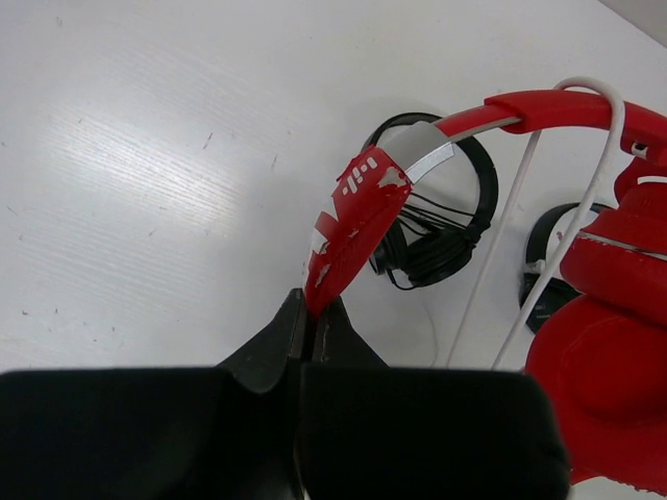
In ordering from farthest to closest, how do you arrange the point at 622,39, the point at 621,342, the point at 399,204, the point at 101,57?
the point at 622,39 > the point at 101,57 > the point at 621,342 > the point at 399,204

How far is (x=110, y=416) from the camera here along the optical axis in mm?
32

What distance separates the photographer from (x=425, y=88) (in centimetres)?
42.1

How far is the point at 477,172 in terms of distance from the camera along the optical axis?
437 mm

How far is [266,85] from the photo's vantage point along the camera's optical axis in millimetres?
388

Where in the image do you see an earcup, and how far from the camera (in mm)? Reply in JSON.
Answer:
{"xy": [603, 385], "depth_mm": 166}

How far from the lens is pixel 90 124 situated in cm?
36.0

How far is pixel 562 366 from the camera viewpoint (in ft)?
0.583

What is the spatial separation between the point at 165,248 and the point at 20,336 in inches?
5.94

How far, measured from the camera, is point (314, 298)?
0.121m

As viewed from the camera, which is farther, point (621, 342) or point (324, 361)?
point (621, 342)

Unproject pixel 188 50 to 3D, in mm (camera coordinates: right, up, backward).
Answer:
(-133, 185, -370)

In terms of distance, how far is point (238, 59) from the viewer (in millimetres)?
380

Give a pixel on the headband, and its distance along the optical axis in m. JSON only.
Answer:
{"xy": [360, 203], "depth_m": 0.110}

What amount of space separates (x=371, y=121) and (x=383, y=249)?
0.454 ft

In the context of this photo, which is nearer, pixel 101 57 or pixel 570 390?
pixel 570 390

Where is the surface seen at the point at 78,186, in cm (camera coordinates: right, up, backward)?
(-22.9, 6.0, -36.4)

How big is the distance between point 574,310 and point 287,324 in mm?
143

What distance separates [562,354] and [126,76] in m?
0.395
